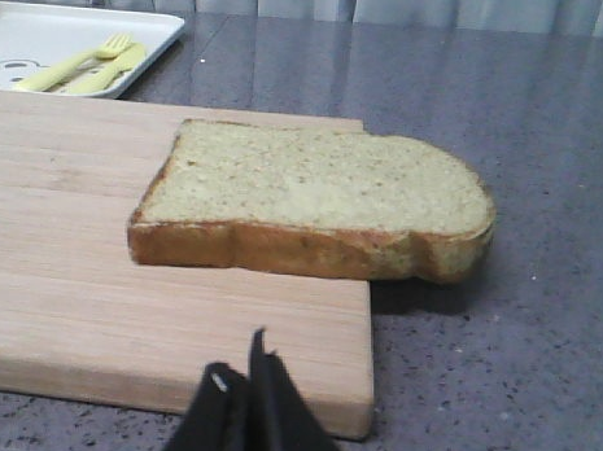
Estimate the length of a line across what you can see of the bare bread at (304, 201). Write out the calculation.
Actual size: about 13.9 cm
Edge pixels: (148, 191), (494, 214)
Size in the image = sqrt((494 - 148)^2 + (214 - 191)^2) = 347 px
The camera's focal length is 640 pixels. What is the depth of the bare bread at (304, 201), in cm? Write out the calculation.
Depth = focal length * actual size / size in the image = 640 * 13.9 / 347 = 25.6 cm
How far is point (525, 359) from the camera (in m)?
0.230
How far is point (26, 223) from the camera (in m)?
0.270
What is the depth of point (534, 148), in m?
0.409
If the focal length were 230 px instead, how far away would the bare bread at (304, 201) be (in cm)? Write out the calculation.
Depth = focal length * actual size / size in the image = 230 * 13.9 / 347 = 9.2 cm
